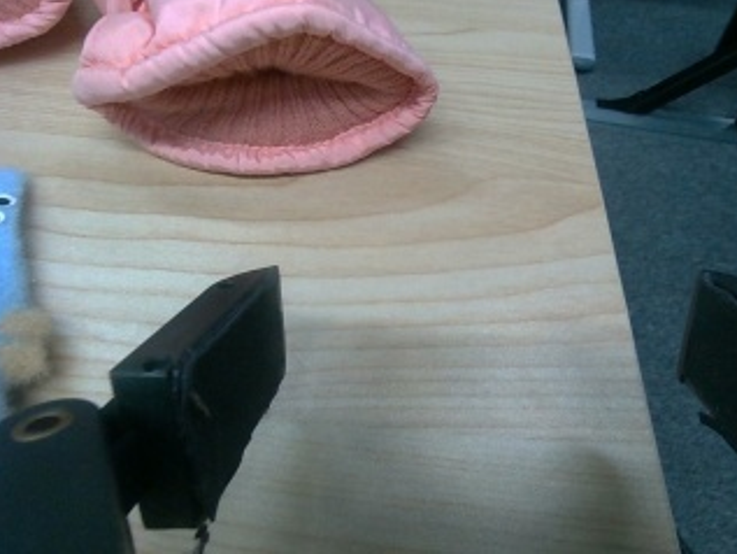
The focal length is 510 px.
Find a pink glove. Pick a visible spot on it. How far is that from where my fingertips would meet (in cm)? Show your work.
Where the fingertips would meet: at (471, 303), depth ≈ 11.2 cm
Pink glove: at (252, 82), depth ≈ 15.1 cm
Forward = object depth - fingertip depth = 15.1 - 11.2 = 3.9 cm
Right of the fingertips ≈ -6.3 cm
Down from the fingertips ≈ -6.4 cm
Distance = √(forward² + right² + down²) = √(3.9² + (-6.3)² + (-6.4)²) = 9.8 cm
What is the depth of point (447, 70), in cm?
20.2
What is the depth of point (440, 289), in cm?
13.8
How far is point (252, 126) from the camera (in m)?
0.152
